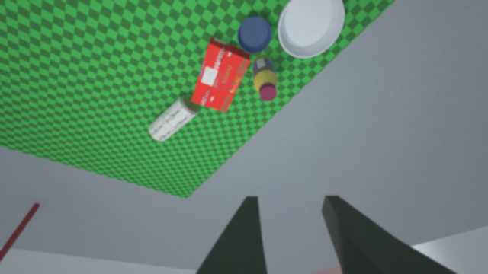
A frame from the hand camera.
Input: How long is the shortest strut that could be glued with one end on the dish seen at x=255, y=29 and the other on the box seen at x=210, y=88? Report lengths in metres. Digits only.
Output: 0.007
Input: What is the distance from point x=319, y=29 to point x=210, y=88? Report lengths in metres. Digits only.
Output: 0.234
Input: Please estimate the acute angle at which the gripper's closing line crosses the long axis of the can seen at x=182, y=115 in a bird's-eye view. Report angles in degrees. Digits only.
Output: 41
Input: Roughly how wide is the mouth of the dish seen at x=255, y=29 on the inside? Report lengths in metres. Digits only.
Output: 0.060
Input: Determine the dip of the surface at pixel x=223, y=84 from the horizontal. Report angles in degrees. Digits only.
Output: 0
